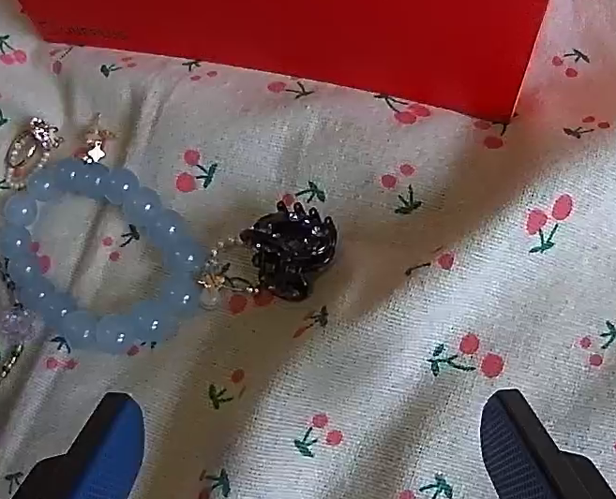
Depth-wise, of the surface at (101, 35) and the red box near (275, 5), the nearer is the red box near (275, 5).
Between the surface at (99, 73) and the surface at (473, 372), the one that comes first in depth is the surface at (473, 372).
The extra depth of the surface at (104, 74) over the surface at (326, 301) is 1.6 in.
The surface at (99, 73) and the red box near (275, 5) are 3.0 in apart.
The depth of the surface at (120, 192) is 6.9 in.
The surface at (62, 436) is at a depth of 5.9 in.
